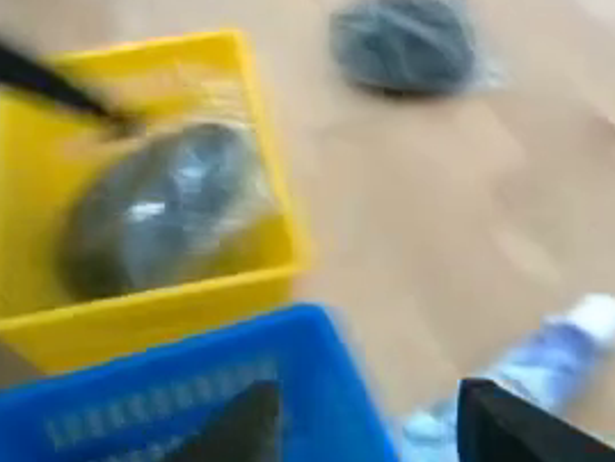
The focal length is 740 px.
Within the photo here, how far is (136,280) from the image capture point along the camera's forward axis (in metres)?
0.283

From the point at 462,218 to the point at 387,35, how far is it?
0.125 meters

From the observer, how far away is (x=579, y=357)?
26.0 cm

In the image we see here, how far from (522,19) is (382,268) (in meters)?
0.211

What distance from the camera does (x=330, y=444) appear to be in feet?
0.782

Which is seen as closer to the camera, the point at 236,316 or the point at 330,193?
the point at 236,316

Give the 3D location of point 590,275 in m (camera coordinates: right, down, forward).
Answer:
(0.118, 0.019, 0.309)

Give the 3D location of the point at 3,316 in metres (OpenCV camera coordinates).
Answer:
(-0.105, 0.030, 0.252)

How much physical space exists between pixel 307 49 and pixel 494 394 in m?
0.359

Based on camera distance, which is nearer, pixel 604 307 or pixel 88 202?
pixel 604 307

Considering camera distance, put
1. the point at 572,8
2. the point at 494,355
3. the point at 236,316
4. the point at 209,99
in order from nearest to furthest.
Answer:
the point at 236,316, the point at 494,355, the point at 209,99, the point at 572,8

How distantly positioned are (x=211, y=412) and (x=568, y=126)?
23.8 centimetres

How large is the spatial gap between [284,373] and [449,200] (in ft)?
0.456

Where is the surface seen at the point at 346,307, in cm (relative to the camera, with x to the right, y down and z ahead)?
(1.6, 3.2, 30.3)

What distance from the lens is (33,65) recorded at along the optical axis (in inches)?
5.66

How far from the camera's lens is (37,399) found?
213 millimetres

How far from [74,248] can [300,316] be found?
0.393ft

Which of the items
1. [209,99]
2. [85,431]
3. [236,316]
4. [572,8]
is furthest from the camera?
[572,8]

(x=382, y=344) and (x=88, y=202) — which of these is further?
(x=88, y=202)

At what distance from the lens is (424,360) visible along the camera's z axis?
0.930 ft

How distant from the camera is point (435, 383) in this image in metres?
0.276

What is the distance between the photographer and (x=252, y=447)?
80mm

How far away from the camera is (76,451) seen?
22.9 centimetres
